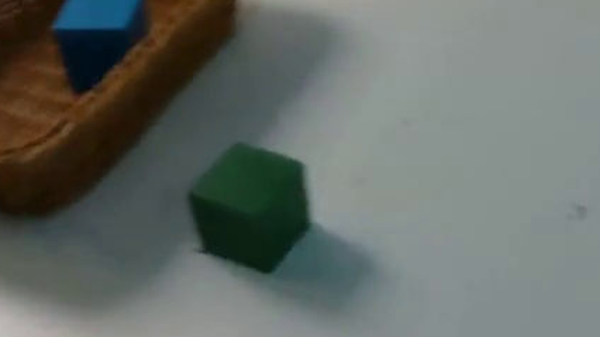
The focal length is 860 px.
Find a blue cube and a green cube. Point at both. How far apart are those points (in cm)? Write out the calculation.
Blue cube: pixel (99, 33), depth ≈ 57.7 cm
Green cube: pixel (252, 207), depth ≈ 48.3 cm
Gap in the image plane ≈ 17.2 cm
Depth gap = 57.7 − 48.3 = 9.4 cm
Distance = √(gap in the image plane² + depth gap²) = √(17.2² + 9.4²) = 19.6 cm
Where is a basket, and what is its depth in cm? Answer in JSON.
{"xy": [180, 45], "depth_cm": 59.7}
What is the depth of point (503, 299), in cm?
50.5
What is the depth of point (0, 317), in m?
0.500
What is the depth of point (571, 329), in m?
0.489
